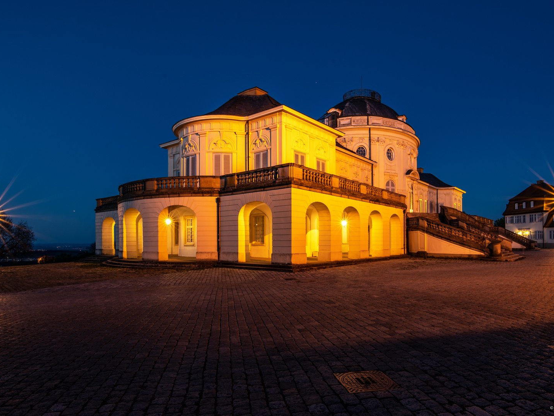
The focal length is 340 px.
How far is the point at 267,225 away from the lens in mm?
23673

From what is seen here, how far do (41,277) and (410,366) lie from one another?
18313mm

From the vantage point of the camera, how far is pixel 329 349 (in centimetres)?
523

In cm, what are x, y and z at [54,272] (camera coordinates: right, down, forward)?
(-1241, 359, 1954)

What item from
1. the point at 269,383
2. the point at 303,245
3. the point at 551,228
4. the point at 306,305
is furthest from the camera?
the point at 551,228

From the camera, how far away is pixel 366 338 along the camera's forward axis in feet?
18.9

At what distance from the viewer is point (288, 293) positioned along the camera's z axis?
419 inches

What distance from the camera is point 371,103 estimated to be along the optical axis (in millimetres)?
40666

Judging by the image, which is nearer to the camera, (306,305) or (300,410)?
(300,410)

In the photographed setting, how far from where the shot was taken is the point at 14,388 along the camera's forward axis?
4.19m

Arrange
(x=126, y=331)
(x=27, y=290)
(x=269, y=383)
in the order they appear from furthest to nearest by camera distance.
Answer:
(x=27, y=290) → (x=126, y=331) → (x=269, y=383)

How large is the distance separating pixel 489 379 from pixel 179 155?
27732mm

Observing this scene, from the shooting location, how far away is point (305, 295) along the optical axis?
33.8ft

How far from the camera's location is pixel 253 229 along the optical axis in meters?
24.5

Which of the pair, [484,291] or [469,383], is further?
[484,291]

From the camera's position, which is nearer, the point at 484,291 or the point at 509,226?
the point at 484,291

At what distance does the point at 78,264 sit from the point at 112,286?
15464 millimetres

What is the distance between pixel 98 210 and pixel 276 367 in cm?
3076

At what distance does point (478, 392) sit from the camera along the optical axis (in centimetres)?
365

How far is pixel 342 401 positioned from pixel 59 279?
16.6 meters

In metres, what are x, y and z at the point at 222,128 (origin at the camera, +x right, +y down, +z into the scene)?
(-3.91, -5.74, 24.44)

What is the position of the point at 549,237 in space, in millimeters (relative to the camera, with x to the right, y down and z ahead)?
(44571, 4782, 52438)

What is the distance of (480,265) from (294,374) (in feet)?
66.3
